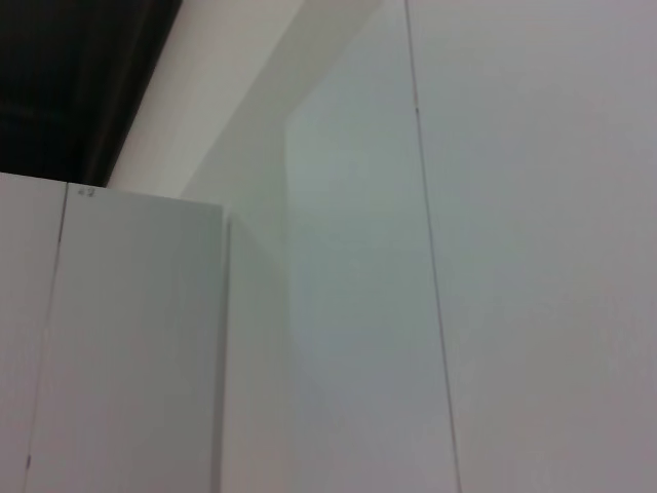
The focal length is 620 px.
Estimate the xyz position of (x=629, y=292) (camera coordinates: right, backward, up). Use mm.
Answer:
(242, -515, -36)

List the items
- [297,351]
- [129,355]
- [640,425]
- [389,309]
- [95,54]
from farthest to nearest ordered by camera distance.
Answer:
[95,54]
[129,355]
[297,351]
[389,309]
[640,425]

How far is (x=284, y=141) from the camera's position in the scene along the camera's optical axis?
1180 millimetres

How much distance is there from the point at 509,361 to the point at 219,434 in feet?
2.836

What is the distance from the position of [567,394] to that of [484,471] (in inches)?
5.21

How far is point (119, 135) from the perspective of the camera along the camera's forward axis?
113.37 inches

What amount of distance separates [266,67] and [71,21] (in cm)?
206.1

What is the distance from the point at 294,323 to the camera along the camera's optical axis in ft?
3.410

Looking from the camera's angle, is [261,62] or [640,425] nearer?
[640,425]

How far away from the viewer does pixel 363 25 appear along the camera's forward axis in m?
0.963

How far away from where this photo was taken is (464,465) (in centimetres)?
65.3

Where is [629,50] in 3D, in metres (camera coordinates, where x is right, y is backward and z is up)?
(0.254, -0.541, 0.171)

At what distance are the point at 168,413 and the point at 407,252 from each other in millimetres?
754

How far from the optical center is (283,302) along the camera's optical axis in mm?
1101

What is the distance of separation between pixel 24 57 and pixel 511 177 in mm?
3115

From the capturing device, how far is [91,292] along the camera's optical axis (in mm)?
1319

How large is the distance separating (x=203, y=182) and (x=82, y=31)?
1.729m

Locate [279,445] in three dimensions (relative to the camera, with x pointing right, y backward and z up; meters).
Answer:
(-0.093, -1.043, -0.328)

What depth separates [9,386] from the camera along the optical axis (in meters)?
1.214

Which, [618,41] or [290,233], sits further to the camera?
[290,233]

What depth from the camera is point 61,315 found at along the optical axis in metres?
1.285

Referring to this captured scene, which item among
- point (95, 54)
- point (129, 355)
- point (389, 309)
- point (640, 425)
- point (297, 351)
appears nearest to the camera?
point (640, 425)

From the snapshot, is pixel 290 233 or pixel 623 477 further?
pixel 290 233
